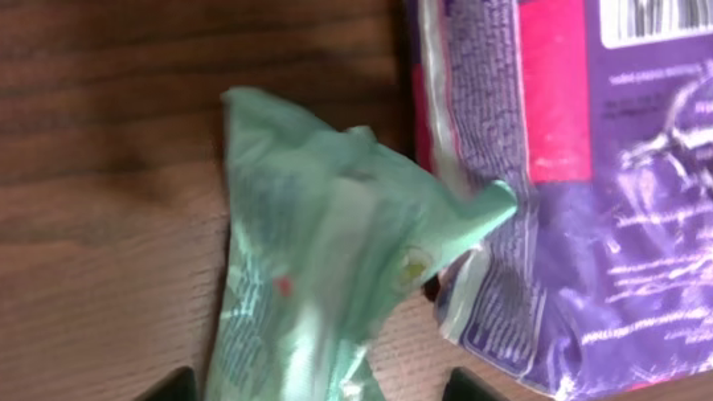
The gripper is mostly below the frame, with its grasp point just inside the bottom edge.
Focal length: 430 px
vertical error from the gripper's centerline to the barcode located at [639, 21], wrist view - Up by 74 mm.
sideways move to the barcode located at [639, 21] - Right by 67 mm.
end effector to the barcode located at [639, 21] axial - 27 mm.
